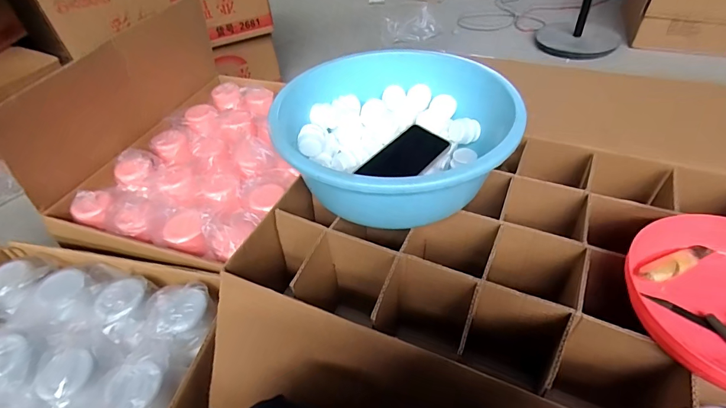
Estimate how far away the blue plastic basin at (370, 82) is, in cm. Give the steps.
Edges: (268, 126), (526, 126)
Actual size ~ 40.2 cm
Size in the image = 526 - 268 = 258 px
Focal length ~ 390 px
Distance = focal length * actual size / size in the image = 390 * 40.2 / 258 = 60.8 cm
